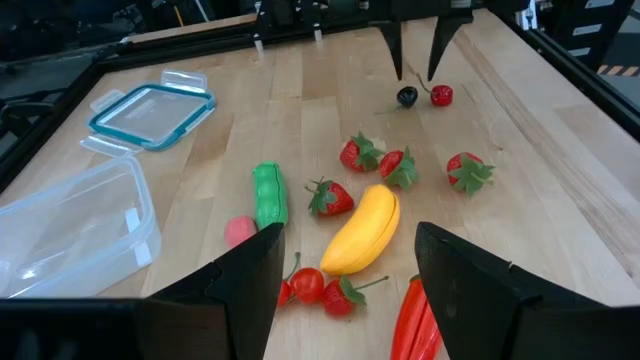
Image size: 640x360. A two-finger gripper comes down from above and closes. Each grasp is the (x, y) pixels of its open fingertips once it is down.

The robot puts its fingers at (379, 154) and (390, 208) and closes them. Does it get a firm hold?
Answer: No

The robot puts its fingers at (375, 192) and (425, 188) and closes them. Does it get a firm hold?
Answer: No

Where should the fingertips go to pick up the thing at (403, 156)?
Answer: [[367, 178], [426, 180]]

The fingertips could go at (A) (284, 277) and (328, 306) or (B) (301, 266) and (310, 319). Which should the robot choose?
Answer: B

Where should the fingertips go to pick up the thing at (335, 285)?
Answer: [[277, 289], [379, 303]]

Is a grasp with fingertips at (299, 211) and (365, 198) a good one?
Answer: No

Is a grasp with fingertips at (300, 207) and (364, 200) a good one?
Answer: No

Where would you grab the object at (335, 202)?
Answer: [[311, 227], [351, 186]]

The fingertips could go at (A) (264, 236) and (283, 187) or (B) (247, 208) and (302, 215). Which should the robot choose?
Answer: B

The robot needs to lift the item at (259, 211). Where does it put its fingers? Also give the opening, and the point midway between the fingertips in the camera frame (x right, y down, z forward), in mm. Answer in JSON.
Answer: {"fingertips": [[246, 206], [303, 214]], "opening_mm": 59, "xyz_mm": [-46, 25, 306]}

